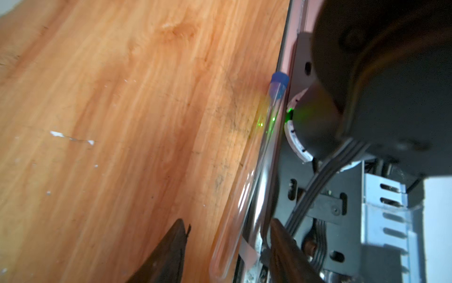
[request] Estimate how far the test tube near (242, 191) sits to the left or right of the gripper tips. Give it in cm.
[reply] 1.2 right
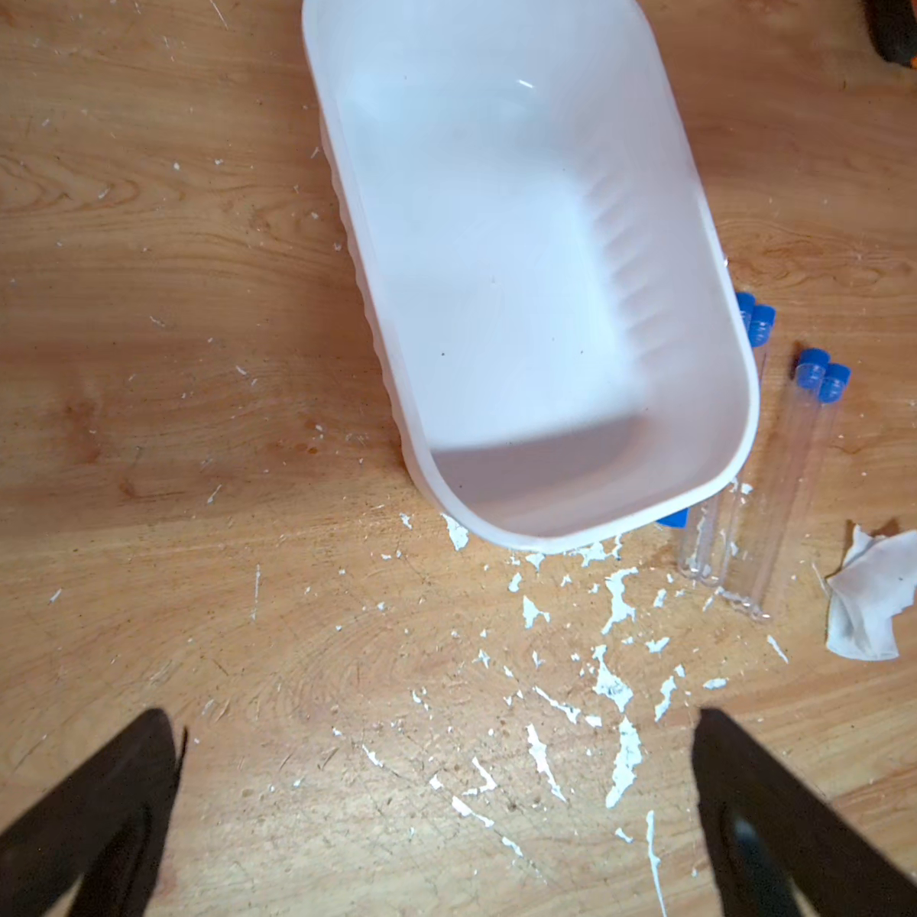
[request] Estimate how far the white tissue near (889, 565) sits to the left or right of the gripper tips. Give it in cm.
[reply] 27.7 right
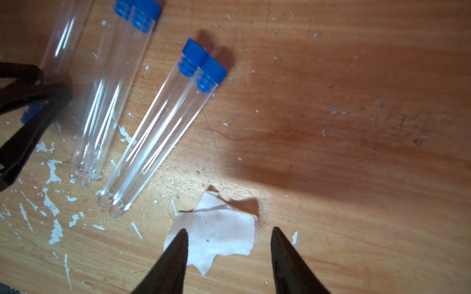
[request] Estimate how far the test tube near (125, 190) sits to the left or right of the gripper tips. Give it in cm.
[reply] 10.2 left
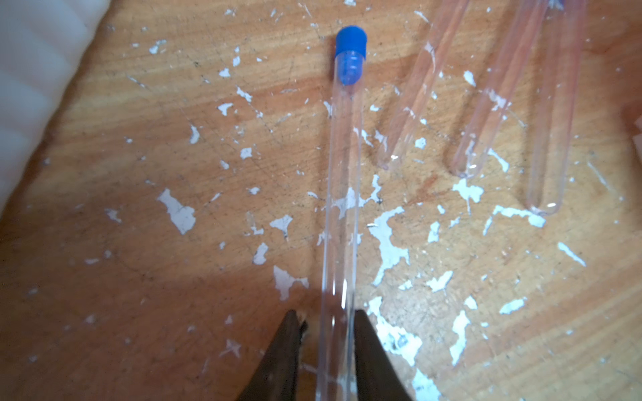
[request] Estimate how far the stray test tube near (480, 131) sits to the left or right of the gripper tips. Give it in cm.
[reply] 8.3 right
